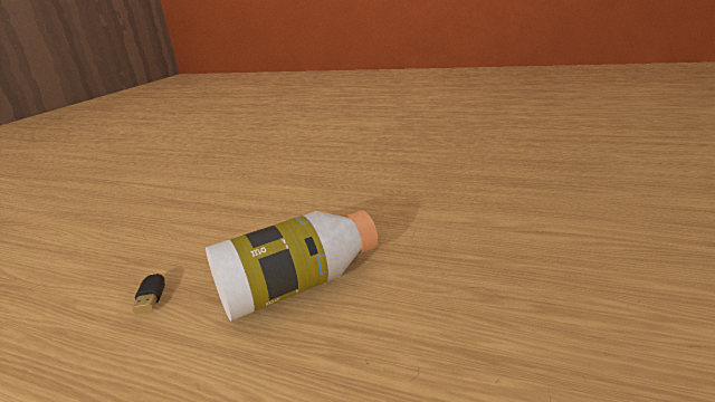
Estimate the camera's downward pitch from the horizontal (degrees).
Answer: approximately 26 degrees
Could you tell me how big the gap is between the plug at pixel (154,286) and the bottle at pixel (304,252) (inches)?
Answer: approximately 1.6 inches
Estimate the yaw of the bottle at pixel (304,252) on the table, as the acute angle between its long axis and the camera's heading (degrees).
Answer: approximately 63 degrees
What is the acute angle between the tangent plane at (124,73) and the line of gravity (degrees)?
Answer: approximately 0 degrees
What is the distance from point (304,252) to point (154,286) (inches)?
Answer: approximately 4.6 inches
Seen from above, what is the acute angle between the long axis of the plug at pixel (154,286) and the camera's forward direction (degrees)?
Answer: approximately 7 degrees
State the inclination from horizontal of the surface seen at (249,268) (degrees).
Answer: approximately 52 degrees
